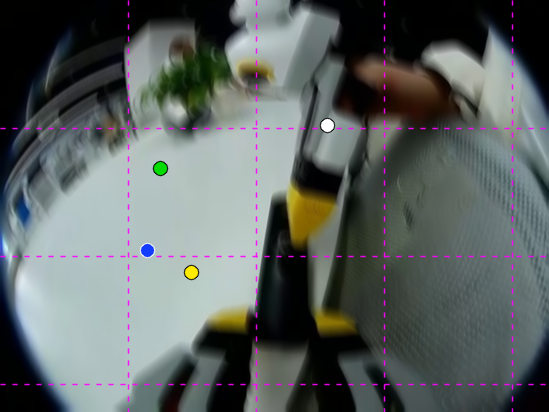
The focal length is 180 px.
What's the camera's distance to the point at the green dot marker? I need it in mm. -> Approx. 315 mm
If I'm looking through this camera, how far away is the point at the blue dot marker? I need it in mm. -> Approx. 167 mm
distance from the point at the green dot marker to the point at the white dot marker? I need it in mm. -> Approx. 377 mm
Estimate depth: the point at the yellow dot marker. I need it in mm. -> Approx. 151 mm
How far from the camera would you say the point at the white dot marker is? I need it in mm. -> Approx. 80 mm
